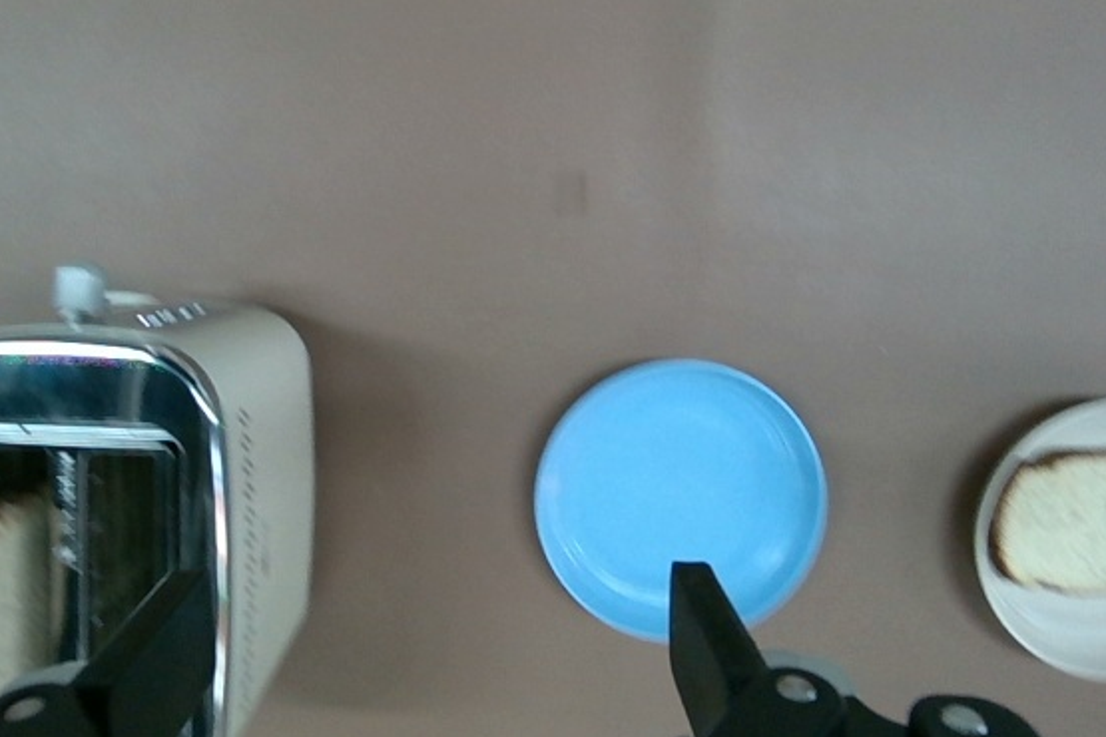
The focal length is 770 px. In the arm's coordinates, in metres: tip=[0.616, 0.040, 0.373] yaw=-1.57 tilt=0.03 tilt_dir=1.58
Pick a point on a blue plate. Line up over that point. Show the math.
Blue plate: at (678, 461)
Spot straight below the gripper: (499, 332)
Offset right in the image: about 0.124 m
Offset up in the image: about -0.093 m
Image right, in the arm's axes = (cos(yaw), sin(yaw)) = (cos(-1.57), sin(-1.57)) = (0.001, -1.000)
Image up, in the arm's axes = (-sin(yaw), cos(yaw)) = (1.000, 0.001)
Move = offset right * image right + offset up * image up = 0.124 * (0.001, -1.000) + (-0.093) * (1.000, 0.001) = (-0.093, -0.124) m
New position = tip + move = (0.616, 0.040) + (-0.093, -0.124) = (0.523, -0.084) m
Length of the move = sqrt((-0.093)^2 + (-0.124)^2) = 0.155 m
Lined up to begin with (within 0.02 m)? 0.155 >= 0.02, so no
